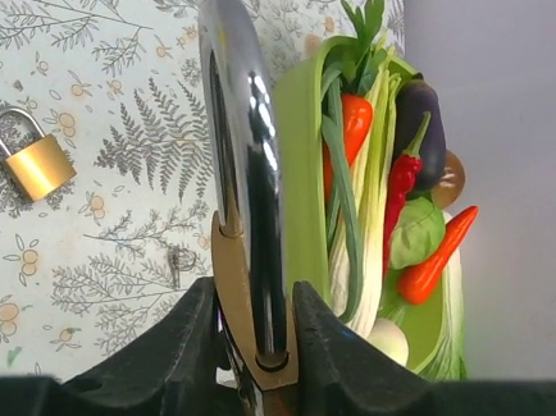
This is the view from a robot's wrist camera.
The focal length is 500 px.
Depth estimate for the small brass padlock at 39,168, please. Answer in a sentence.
The estimated depth of the small brass padlock at 39,168 from the camera is 0.313 metres.
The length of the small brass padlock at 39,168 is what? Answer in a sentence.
From one end to the other, the small brass padlock at 39,168 is roughly 0.057 metres.
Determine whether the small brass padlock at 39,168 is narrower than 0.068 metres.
Yes
